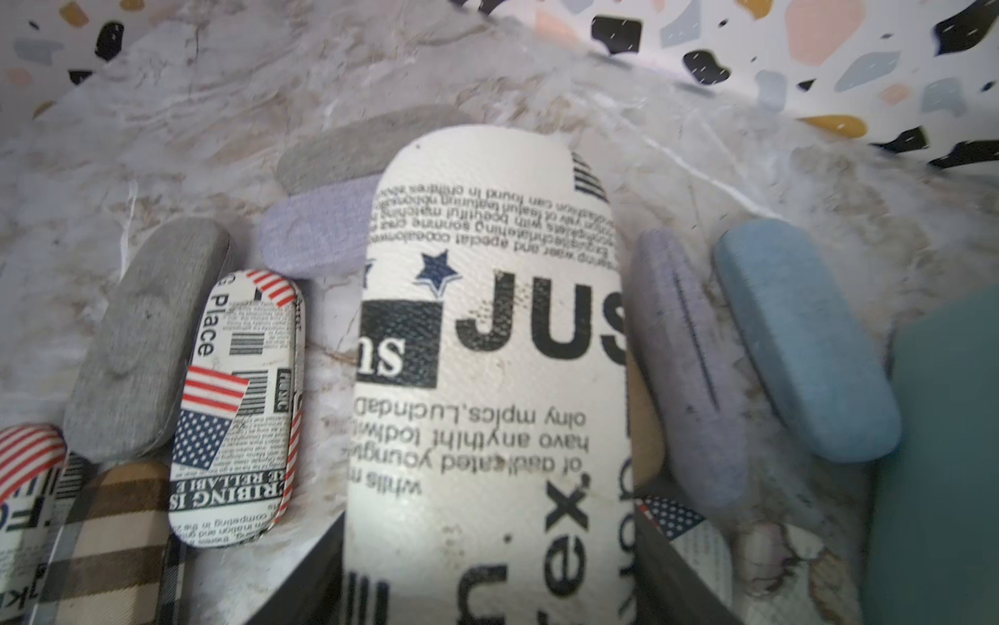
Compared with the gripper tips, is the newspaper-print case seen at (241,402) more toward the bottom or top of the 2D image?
top
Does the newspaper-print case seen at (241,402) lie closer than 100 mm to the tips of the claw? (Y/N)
N
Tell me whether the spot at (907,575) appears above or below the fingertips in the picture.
below
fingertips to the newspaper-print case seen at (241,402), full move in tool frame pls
158 mm left, 56 mm down, 107 mm forward
